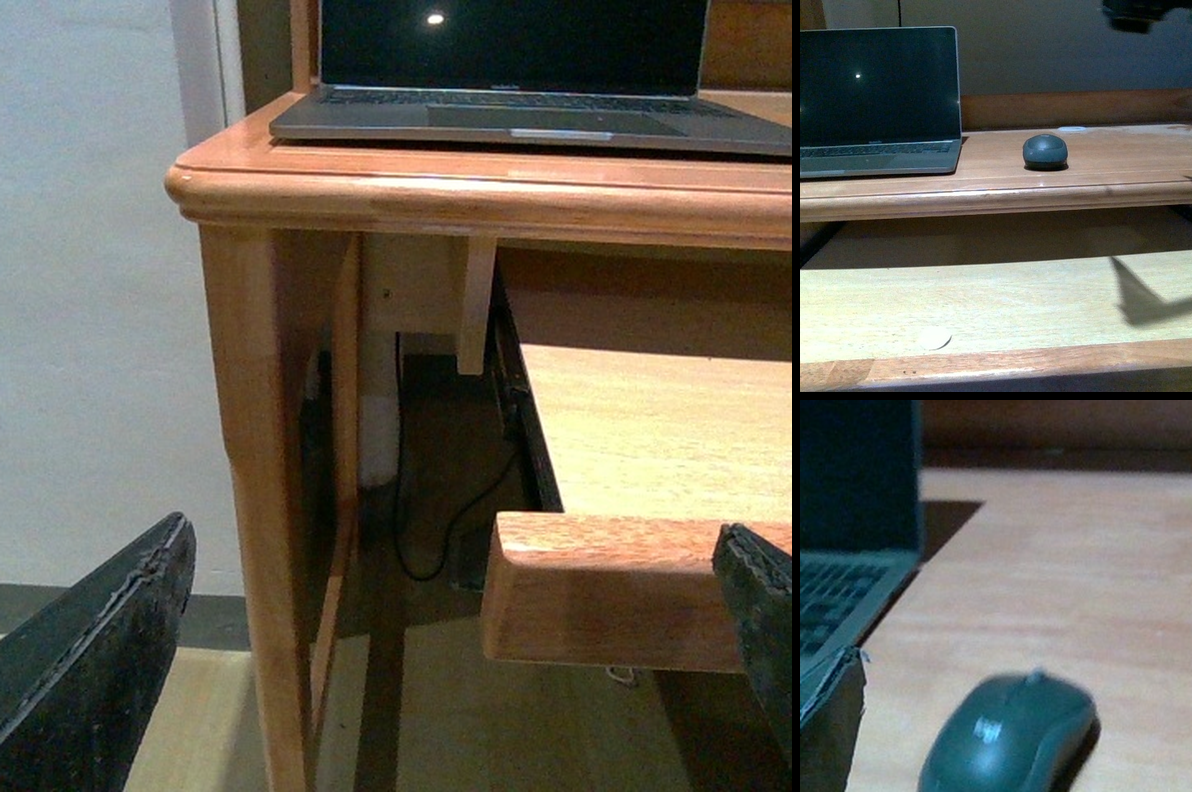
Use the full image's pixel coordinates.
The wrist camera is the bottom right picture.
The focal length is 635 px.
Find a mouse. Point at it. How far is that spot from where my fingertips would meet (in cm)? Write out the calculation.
Where the fingertips would meet: pixel (1113, 672), depth ≈ 10.0 cm
Mouse: pixel (1008, 759), depth ≈ 24.8 cm
Forward = object depth - fingertip depth = 24.8 - 10.0 = 14.8 cm
Right of the fingertips ≈ -3.0 cm
Down from the fingertips ≈ 6.8 cm
Distance = sqrt(forward^2 + right^2 + down^2) = sqrt(14.8^2 + (-3.0)^2 + 6.8^2) = 16.6 cm
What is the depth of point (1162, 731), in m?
0.302
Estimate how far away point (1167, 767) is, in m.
0.281
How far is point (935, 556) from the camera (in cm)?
47.8
